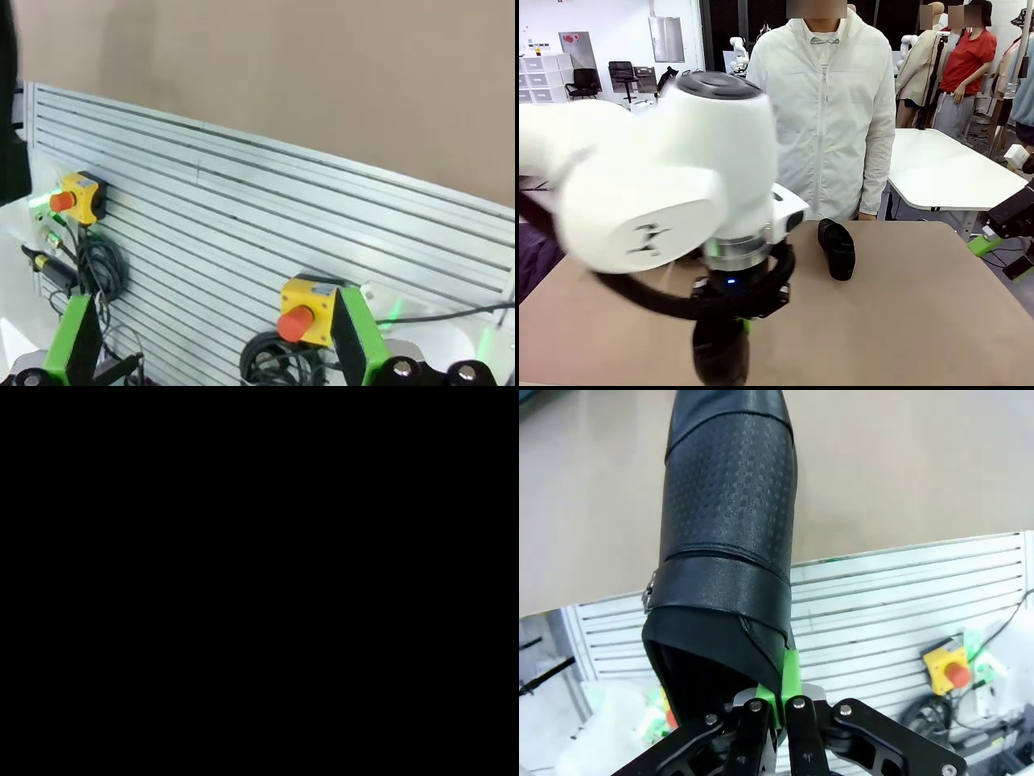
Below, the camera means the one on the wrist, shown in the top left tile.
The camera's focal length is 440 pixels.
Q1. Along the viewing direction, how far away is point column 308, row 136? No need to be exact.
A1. 0.43m

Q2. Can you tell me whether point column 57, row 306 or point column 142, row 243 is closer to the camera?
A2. point column 142, row 243

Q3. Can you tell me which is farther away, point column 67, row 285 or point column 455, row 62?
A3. point column 67, row 285

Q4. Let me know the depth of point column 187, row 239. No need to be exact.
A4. 0.74m

